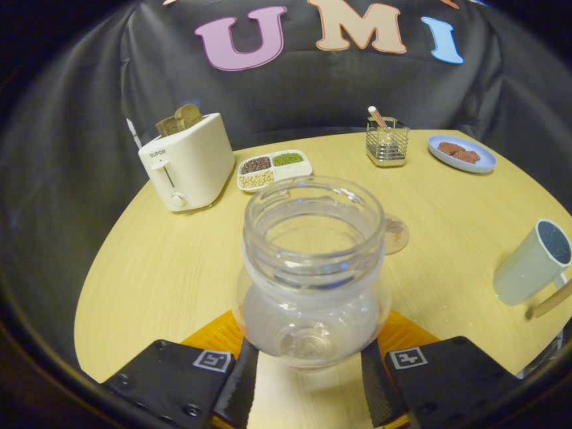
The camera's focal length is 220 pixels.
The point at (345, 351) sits 0.079 m from the camera.
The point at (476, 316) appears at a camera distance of 0.160 m.
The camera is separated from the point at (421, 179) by 0.393 m.
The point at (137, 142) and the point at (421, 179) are 0.914 m apart.
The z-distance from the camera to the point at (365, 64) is 0.518 m.
